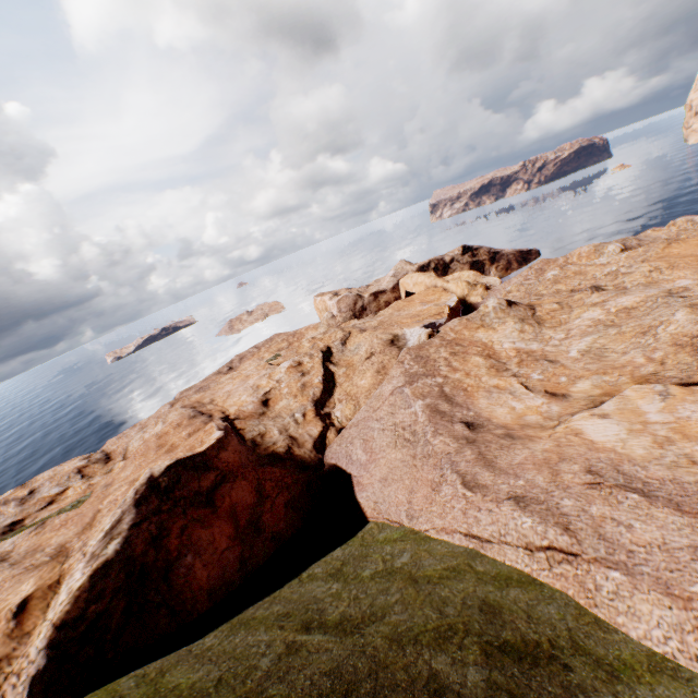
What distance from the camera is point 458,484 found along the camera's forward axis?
737 inches

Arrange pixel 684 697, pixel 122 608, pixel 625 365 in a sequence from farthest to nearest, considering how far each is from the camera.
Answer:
pixel 625 365 → pixel 122 608 → pixel 684 697

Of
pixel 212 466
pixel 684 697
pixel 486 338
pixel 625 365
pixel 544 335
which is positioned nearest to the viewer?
pixel 684 697

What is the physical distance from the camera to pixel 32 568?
54.7 ft

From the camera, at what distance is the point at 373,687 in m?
9.52

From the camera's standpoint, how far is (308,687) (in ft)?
31.4

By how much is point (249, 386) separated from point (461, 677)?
131 feet

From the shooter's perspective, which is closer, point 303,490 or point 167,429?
point 303,490

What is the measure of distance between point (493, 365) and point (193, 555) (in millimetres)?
24634

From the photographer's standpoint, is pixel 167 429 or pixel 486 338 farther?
pixel 167 429

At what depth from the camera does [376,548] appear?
59.9 ft

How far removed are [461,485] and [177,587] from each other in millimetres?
14112

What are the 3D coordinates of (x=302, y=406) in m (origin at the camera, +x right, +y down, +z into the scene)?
(-4.81, 5.94, 36.22)

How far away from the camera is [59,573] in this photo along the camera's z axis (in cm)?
1410

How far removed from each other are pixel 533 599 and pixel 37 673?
16.3 m

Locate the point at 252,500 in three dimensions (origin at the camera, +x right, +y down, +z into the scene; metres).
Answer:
(-6.07, 9.49, 21.94)

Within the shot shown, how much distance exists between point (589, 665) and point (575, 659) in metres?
0.36

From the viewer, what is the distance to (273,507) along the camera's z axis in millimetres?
22734

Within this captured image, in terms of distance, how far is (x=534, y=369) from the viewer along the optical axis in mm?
27219

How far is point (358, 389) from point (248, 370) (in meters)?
23.7

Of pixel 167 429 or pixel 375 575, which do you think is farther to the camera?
pixel 167 429

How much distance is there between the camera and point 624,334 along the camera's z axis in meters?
25.7

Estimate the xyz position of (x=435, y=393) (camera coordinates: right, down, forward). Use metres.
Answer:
(6.64, 3.38, 26.73)
